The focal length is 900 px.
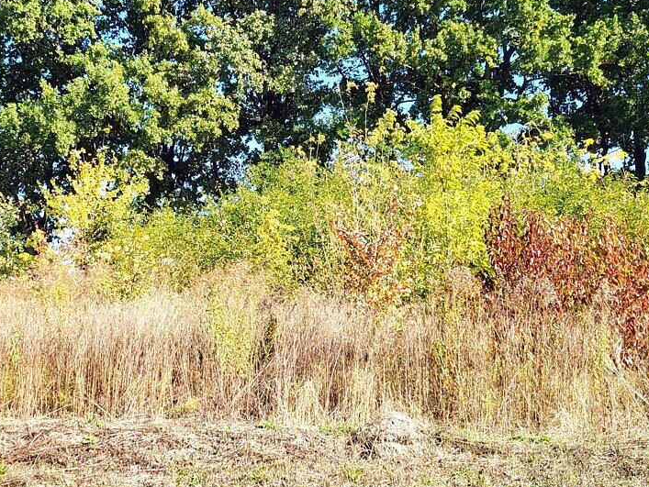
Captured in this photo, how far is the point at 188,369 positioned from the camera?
25.1ft

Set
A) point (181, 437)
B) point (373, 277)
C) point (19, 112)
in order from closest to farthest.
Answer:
1. point (181, 437)
2. point (373, 277)
3. point (19, 112)

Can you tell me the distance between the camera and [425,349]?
769cm

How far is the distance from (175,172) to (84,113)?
139 inches

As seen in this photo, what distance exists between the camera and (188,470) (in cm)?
561

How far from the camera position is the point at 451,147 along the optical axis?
12029mm

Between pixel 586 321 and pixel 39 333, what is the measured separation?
461 cm

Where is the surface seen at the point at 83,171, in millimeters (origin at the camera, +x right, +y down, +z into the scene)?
(-4006, -1208, 14538)

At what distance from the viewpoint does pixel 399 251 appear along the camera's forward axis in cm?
913

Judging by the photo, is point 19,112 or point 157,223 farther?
point 19,112

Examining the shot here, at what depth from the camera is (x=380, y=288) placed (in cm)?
868

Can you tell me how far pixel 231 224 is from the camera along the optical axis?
1363cm

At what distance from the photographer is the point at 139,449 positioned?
6029 mm

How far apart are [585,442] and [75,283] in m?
6.38

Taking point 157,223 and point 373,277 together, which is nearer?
point 373,277

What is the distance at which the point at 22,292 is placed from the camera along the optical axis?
10171 millimetres

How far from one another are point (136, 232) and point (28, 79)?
12.7 metres

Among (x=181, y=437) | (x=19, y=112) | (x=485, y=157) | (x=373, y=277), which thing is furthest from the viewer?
(x=19, y=112)

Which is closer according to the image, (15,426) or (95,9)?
(15,426)

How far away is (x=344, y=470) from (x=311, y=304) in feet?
9.17

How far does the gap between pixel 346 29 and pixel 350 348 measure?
15.5 metres

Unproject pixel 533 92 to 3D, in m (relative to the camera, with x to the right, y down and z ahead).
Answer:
(4.95, -3.67, 22.78)

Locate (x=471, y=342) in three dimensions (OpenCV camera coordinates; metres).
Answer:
(1.16, 0.80, 7.61)
